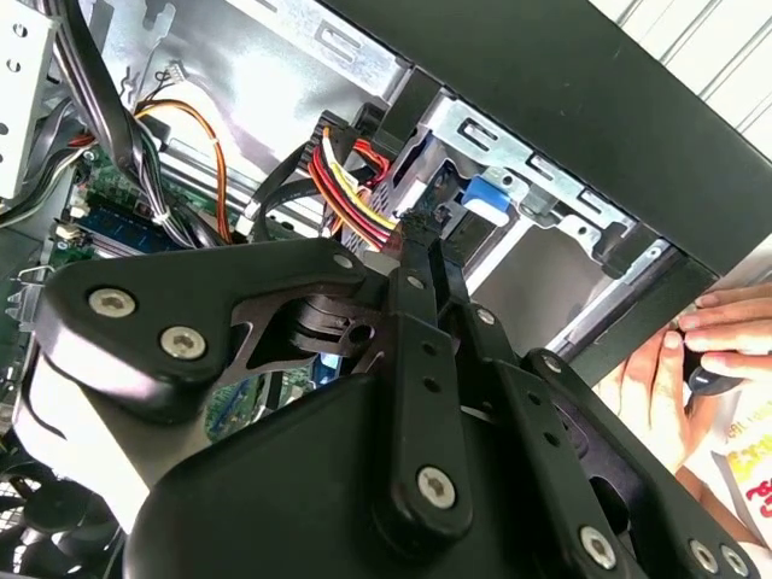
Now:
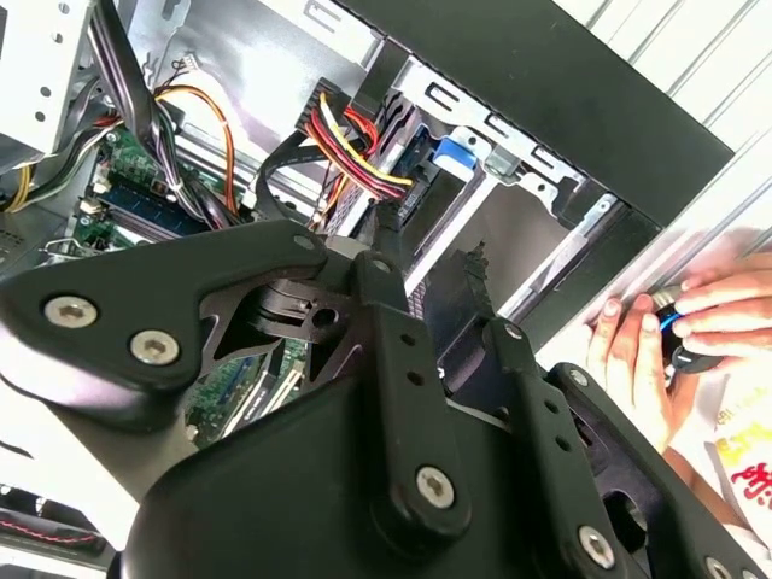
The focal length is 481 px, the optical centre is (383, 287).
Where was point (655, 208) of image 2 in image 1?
[713, 256]
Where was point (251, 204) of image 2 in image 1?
[246, 230]
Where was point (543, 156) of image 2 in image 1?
[590, 200]
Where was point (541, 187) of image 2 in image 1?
[581, 230]
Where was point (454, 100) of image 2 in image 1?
[491, 139]
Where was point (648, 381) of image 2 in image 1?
[667, 403]
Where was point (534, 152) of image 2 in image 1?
[581, 196]
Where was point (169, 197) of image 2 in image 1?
[155, 220]
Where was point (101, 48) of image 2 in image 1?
[71, 70]
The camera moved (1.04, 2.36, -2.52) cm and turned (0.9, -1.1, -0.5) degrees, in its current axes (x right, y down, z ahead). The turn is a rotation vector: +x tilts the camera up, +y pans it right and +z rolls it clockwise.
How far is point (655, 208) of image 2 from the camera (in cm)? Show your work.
Match in image 1: (713, 256)
Lens distortion: small
Corrected for the turn = (713, 256) rotated by (-0.9, 1.1, 0.5) degrees = (727, 266)
Parallax in x = 727 - 655 = 72 px
Pixels from centre = 727 - 383 = 344 px
Depth = (focal length * move right - pixels from centre * move ahead) / parallax = (481 * 1.04 - 344 * (-2.52)) / 72 = (500.24 - (-866.88)) / 72 = 1367.12 / 72 = 19.0 cm
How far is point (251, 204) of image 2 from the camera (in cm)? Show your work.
Match in image 1: (246, 230)
Lens distortion: small
Corrected for the turn = (246, 230) rotated by (-0.9, 1.1, 0.5) degrees = (257, 237)
Parallax in y = 237 - 204 = 33 px
Pixels from centre = 237 - 287 = -50 px
Depth = (focal length * move down - pixels from centre * move ahead) / parallax = (481 * 2.36 - (-50) * (-2.52)) / 33 = (1135.16 - 126) / 33 = 1009.16 / 33 = 30.6 cm
